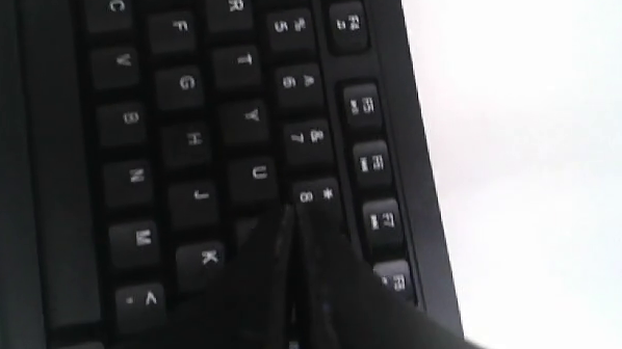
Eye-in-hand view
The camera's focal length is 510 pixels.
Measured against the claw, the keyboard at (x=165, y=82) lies left.
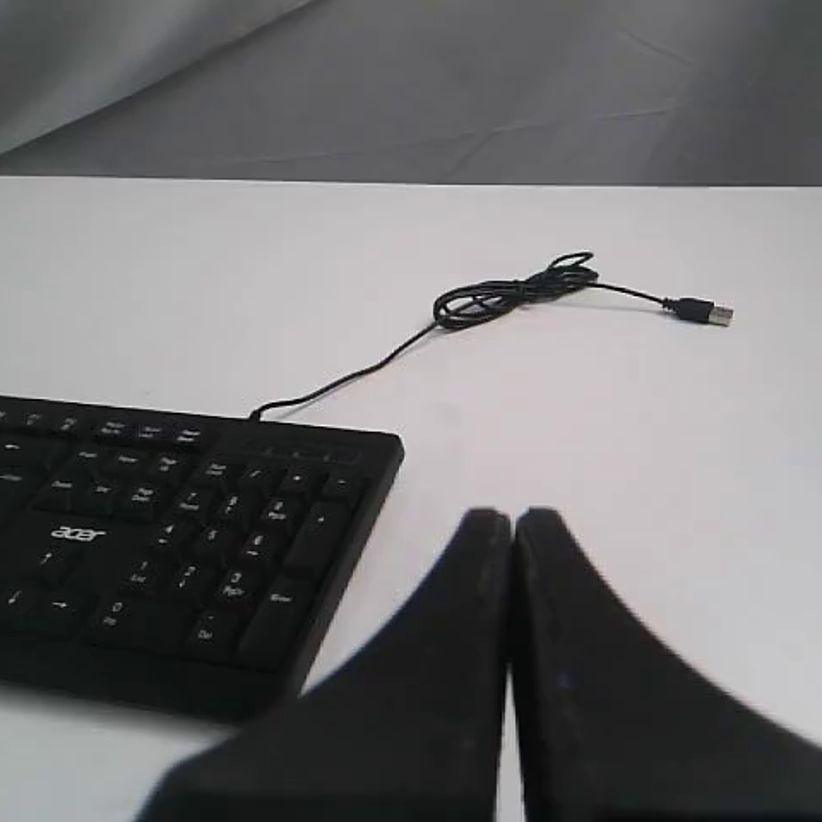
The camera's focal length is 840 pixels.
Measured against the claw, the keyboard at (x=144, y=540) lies left.
